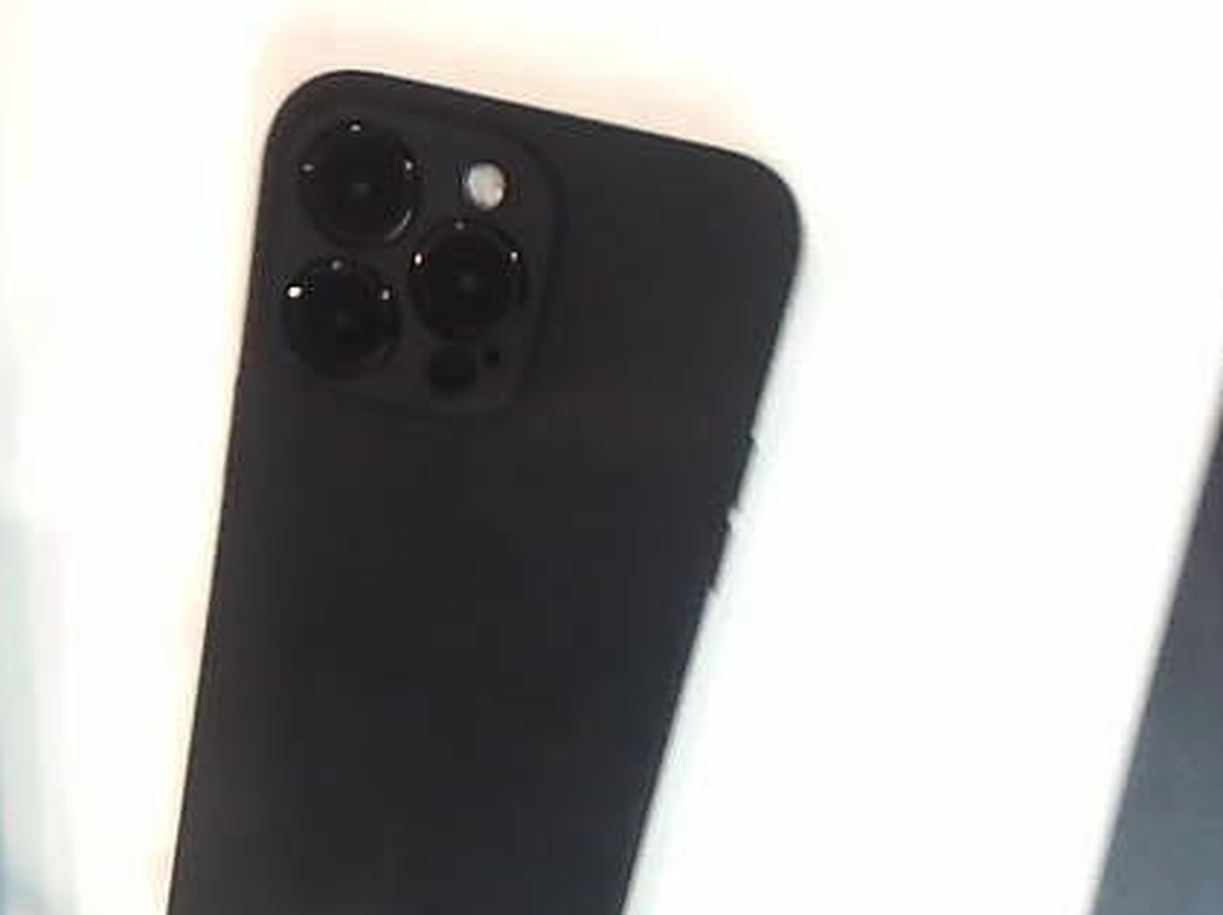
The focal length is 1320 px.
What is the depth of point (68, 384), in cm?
21.4
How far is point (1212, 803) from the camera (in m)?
0.21
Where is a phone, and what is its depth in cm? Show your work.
Pixel: (512, 309)
Opposite edges: (220, 512), (696, 624)
Apparent span = √((696 − 220)² + (624 − 512)²) = 489 px
Real span ≈ 7.7 cm
Distance from the camera = focal length × real span / apparent span = 1320 × 7.7 / 489 = 20.8 cm
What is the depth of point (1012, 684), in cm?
21.2
